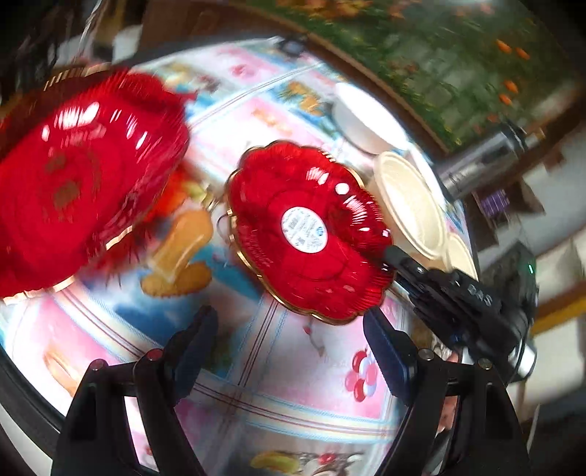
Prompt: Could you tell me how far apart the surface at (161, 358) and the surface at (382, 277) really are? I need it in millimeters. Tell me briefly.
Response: 167 mm or so.

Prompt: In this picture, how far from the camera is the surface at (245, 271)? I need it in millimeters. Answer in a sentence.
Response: I'd estimate 151 mm.

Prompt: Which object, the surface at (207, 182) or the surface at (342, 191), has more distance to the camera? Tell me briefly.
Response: The surface at (342, 191), I'd say.

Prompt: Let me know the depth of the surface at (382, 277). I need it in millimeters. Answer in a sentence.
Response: That's 177 mm.

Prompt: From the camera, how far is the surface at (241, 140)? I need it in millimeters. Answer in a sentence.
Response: I'd say 197 mm.

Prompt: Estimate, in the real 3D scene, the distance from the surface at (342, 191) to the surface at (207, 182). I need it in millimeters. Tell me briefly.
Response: Around 116 mm, point to point.

